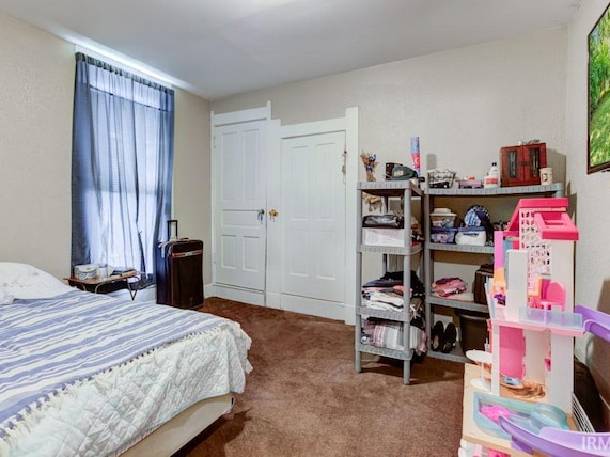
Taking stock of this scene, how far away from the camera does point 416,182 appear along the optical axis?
2522 mm

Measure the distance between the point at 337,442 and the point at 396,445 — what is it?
0.29 meters

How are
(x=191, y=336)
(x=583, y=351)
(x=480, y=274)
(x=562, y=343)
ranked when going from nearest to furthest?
(x=562, y=343), (x=191, y=336), (x=583, y=351), (x=480, y=274)

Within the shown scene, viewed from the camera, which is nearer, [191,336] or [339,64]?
[191,336]

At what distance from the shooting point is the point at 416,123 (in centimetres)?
308

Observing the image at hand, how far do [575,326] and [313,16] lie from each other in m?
2.38

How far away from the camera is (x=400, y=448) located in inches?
62.8

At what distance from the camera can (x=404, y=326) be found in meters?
2.22

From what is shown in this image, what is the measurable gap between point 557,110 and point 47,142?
3.97 m

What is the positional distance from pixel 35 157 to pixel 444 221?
10.6ft

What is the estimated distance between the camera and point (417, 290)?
2.57 m

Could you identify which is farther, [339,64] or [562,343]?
[339,64]

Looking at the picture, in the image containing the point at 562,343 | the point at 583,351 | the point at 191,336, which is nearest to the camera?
the point at 562,343

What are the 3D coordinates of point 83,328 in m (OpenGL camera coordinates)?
(-1.06, -0.48, -1.55)

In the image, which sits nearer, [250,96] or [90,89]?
[90,89]

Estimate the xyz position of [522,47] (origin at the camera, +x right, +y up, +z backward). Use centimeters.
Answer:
(171, 142, -268)

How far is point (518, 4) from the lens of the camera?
2.27 meters

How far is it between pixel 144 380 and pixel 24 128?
7.70 feet

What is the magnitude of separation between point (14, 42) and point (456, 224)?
144 inches

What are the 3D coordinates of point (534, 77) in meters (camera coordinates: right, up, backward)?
(1.78, 1.17, -2.66)

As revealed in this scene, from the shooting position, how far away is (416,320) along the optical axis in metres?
2.45

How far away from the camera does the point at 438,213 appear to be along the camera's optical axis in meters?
2.64

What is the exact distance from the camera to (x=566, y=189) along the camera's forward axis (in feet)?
8.15
